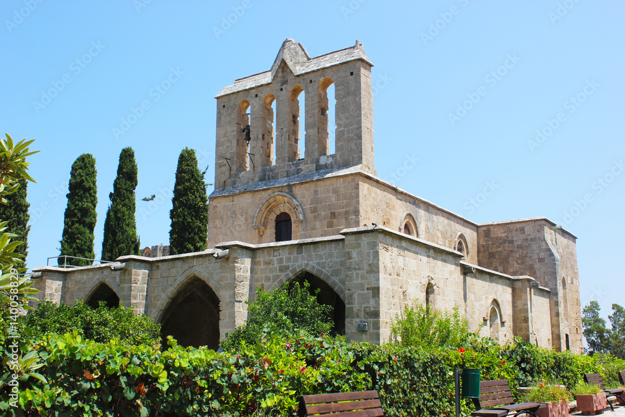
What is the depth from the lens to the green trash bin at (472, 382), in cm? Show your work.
Edges: (471, 368), (470, 397)
Actual size across the view ≈ 36.4 cm
Apparent size = √((471 − 470)² + (397 − 368)²) = 29 px
Focal length ≈ 590 px
Distance = focal length × actual size ÷ apparent size = 590 × 36.4 ÷ 29 = 740.6 cm
